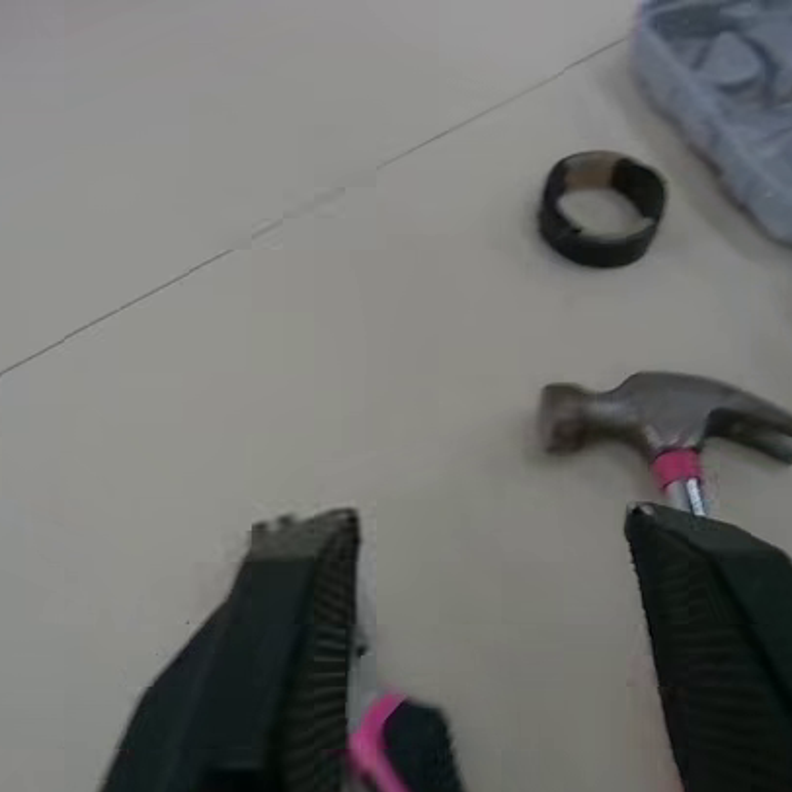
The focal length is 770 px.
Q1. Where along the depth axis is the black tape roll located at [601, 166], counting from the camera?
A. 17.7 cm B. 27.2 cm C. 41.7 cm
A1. B

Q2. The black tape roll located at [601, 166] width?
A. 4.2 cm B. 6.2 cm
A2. A

